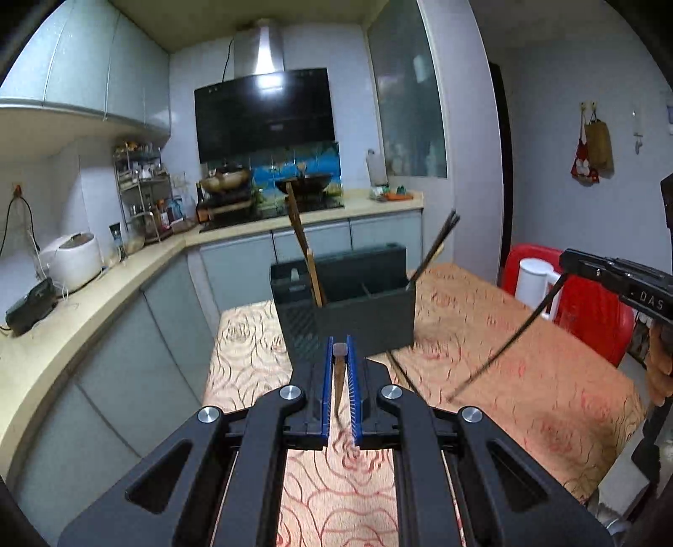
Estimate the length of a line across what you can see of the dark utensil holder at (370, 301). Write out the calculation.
Actual span ≈ 20.5 cm
Edge pixels: (278, 317), (415, 294)
Apparent span = √((415 − 278)² + (317 − 294)²) = 139 px
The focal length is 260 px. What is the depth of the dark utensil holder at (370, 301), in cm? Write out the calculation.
Depth = focal length × actual span / apparent span = 260 × 20.5 / 139 = 38.3 cm
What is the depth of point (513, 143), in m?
1.70
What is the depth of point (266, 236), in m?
1.16
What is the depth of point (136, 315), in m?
0.64
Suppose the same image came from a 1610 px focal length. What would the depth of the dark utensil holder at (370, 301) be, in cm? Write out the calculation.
Depth = focal length × actual span / apparent span = 1610 × 20.5 / 139 = 237.4 cm
